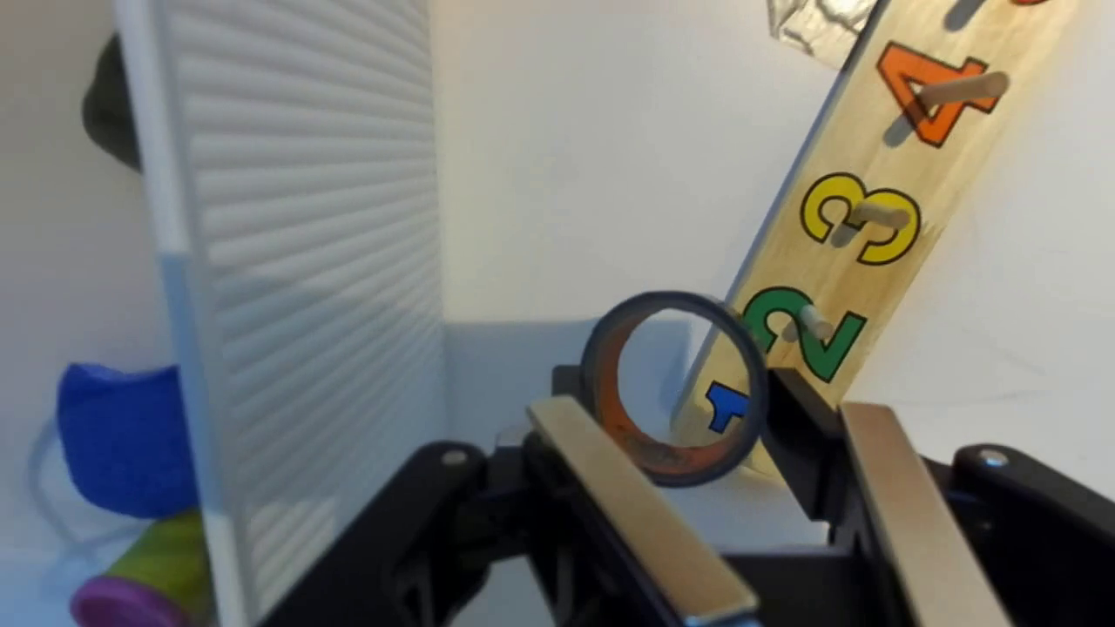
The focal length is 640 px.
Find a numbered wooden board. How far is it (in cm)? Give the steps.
Position in the image: (895, 149)
Opposite edges: (819, 122), (957, 203)
Span in pixels = √((957 - 819)² + (203 - 122)²) = 160 px
Real span ≈ 5.5 cm
Distance from the camera = focal length · real span / span in pixels = 640 · 5.5 / 160 = 22.0 cm
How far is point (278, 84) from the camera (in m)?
0.137
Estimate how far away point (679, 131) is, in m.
0.238
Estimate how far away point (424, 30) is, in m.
0.232
